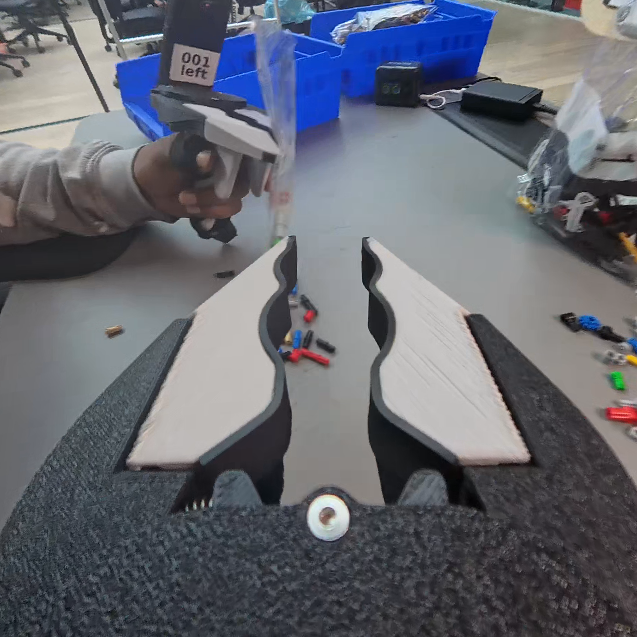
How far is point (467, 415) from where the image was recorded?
7.2 centimetres

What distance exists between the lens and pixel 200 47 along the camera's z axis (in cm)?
28.8

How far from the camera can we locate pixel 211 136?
9.64 inches

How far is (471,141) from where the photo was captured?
0.490 meters

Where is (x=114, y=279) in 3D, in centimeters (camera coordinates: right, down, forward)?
(-19.8, -4.1, 37.0)

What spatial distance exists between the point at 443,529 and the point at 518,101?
24.88 inches

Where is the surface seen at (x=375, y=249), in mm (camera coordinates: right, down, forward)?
(20, -24, 123)

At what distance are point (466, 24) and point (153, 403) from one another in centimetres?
78.5

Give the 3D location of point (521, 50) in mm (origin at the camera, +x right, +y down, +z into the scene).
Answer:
(1736, -2287, 2849)

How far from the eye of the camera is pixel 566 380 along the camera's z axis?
254 millimetres

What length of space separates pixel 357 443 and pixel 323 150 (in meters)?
0.418

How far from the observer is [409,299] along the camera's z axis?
100 millimetres

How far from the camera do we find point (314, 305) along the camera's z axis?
0.321 meters

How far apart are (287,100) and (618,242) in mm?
298

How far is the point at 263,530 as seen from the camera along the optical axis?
0.054 meters

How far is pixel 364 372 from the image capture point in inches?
10.83

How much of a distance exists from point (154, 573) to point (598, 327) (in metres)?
0.322

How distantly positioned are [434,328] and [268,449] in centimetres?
4.7
